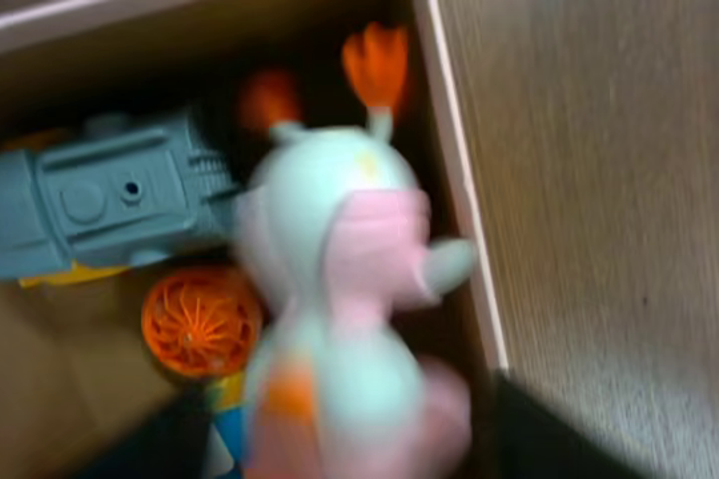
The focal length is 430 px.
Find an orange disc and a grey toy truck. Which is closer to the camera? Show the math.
Orange disc: at (201, 319), depth ~ 18.1 cm
Grey toy truck: at (87, 200), depth ~ 12.6 cm
Depths: 12.6 < 18.1
Closer: grey toy truck
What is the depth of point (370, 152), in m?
0.12
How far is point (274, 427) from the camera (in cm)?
10.4
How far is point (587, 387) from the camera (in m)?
0.23
